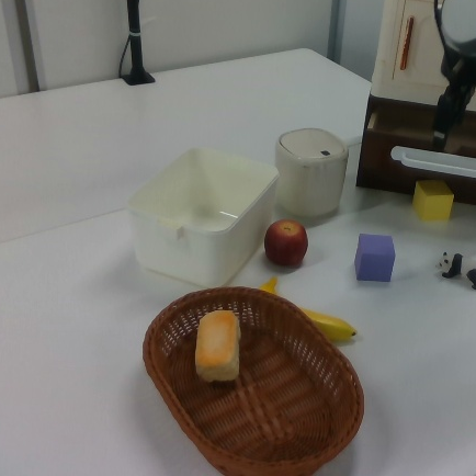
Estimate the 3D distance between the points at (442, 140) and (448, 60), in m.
0.129
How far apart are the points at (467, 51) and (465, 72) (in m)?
0.154
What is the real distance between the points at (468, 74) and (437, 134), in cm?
11.1
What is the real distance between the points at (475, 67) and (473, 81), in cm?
2.4
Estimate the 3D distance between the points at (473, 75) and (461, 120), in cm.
14.7
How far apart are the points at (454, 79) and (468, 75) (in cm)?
2.3
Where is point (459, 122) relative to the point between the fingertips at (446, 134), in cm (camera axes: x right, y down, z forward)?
2.5, -2.4, 2.4
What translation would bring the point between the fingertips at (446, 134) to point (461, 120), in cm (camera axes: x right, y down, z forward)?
2.8, -2.7, 1.9
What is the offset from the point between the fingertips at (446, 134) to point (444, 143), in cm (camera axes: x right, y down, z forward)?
-1.2, 1.9, -4.5
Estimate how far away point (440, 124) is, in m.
1.056
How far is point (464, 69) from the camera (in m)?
1.007
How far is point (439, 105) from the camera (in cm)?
102.5
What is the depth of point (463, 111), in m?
1.137
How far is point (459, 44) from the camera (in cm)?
85.6
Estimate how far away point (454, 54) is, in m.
1.005
